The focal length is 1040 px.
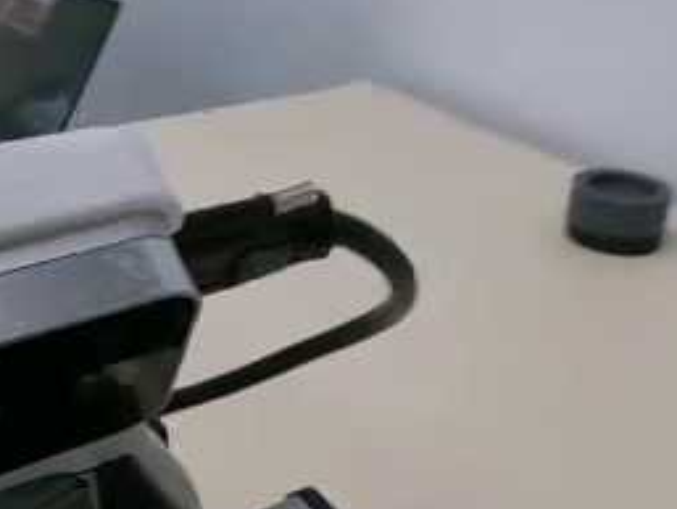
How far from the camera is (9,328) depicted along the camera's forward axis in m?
0.124

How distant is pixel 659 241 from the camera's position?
65.6 centimetres

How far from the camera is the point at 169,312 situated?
136 millimetres

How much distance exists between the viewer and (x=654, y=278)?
61.9 cm

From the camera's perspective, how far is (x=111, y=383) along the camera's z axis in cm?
14.3

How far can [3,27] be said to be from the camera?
1135mm

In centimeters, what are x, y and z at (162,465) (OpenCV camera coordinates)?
(-3.0, 3.6, 17.5)

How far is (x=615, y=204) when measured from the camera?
64.3 cm

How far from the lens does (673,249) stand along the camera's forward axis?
661 mm

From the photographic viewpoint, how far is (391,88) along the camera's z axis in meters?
0.927

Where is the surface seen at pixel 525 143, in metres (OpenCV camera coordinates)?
(0.147, -0.085, 0.834)

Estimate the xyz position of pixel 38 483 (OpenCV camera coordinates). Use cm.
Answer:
(-2.7, 2.1, 9.3)
